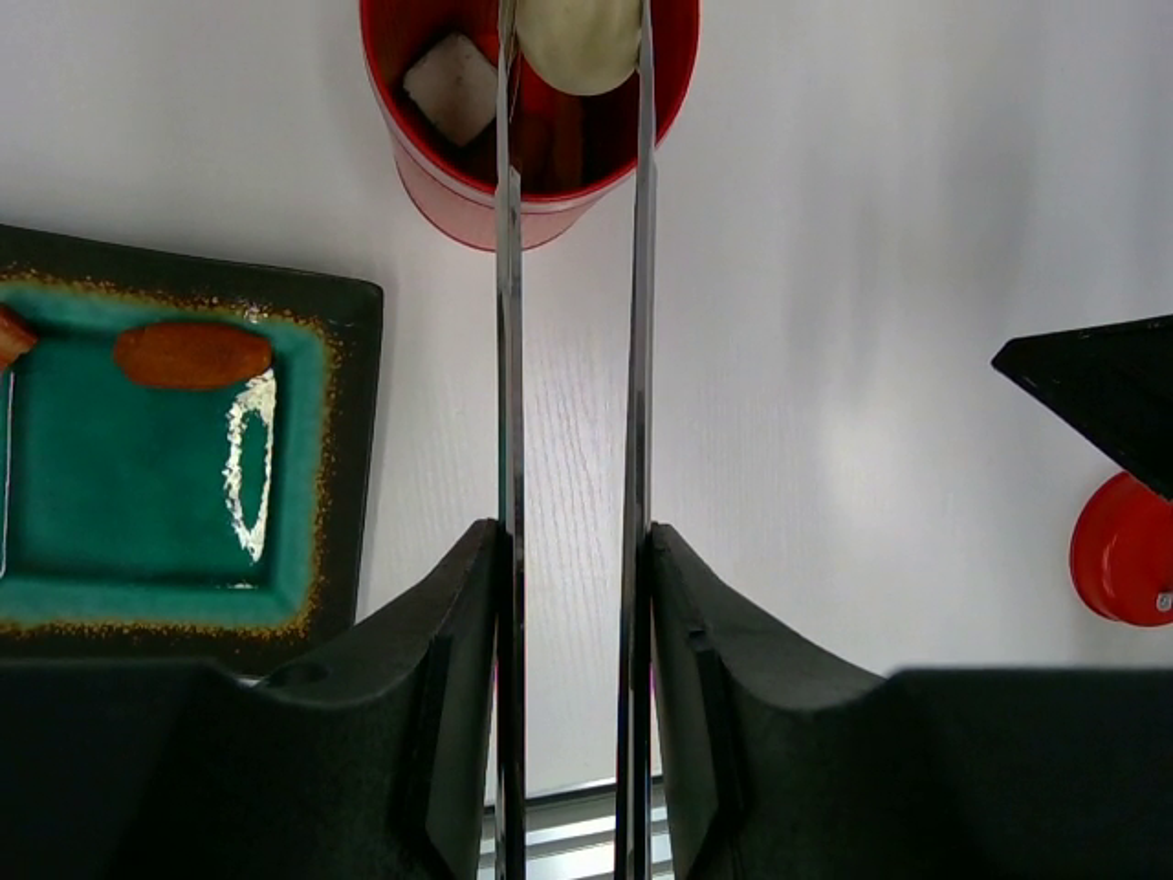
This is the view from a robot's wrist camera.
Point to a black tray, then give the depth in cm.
<354, 461>, 35.3 cm
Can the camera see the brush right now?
no
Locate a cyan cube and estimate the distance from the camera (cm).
no cyan cube in this image
